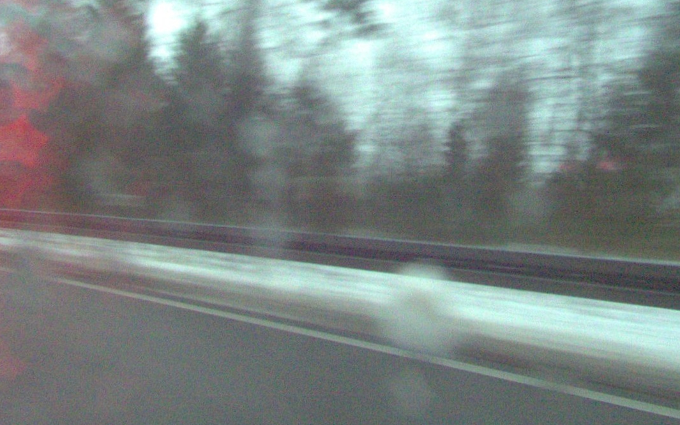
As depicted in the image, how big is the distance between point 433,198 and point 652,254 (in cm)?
300

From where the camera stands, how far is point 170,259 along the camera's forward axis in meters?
10.6

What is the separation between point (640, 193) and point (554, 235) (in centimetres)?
122

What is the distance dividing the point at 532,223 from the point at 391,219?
2407mm

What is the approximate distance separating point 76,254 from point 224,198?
3.42 meters

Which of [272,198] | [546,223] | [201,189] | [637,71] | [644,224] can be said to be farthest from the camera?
[637,71]

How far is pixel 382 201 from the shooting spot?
1083 cm

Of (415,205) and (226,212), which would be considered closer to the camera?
(415,205)

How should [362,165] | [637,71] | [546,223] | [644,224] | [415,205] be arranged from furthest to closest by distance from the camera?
1. [637,71]
2. [362,165]
3. [415,205]
4. [546,223]
5. [644,224]

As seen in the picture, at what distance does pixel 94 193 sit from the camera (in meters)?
16.1

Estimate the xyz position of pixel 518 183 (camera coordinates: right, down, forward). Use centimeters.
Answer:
(268, -43, 977)

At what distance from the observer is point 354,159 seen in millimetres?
11434

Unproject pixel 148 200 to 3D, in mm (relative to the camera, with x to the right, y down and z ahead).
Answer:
(-4159, -254, 13680)

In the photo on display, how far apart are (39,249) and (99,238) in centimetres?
347

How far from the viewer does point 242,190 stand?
1196 cm

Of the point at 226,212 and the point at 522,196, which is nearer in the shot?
the point at 522,196

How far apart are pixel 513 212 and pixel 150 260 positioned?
5.90 metres

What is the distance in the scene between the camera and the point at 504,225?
29.7ft

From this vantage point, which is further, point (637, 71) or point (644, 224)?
point (637, 71)

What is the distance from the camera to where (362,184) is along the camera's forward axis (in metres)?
10.8

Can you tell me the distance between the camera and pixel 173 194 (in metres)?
13.0

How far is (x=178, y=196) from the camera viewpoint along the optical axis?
1320cm

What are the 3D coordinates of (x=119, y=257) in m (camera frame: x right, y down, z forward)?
(-3.79, 0.75, 10.88)
